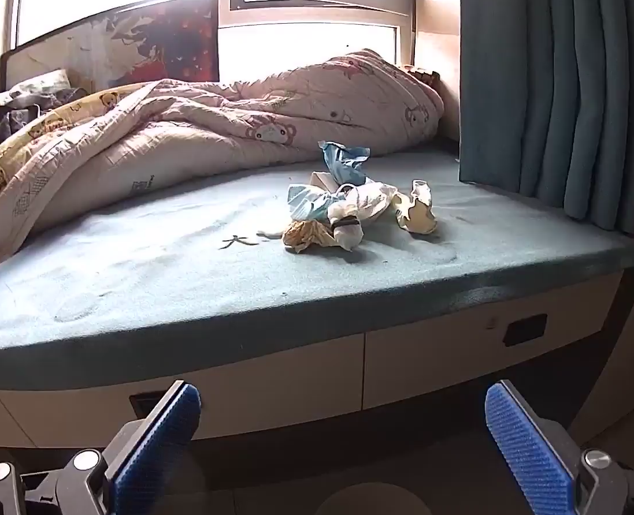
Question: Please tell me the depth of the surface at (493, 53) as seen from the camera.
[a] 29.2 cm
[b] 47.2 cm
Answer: [b] 47.2 cm

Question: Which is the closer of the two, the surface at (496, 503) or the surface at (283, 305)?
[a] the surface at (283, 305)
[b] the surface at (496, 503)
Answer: [a] the surface at (283, 305)

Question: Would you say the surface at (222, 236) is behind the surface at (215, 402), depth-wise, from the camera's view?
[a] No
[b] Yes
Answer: [b] Yes

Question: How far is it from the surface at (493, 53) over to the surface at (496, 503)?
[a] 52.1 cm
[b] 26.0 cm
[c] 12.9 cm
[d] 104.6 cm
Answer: [d] 104.6 cm

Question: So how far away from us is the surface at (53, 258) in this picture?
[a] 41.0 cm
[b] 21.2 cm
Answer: [a] 41.0 cm

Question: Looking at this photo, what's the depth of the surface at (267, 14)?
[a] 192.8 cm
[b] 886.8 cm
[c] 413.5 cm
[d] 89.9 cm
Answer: [d] 89.9 cm

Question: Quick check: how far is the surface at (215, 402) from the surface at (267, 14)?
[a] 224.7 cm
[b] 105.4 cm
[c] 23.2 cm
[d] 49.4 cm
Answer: [b] 105.4 cm

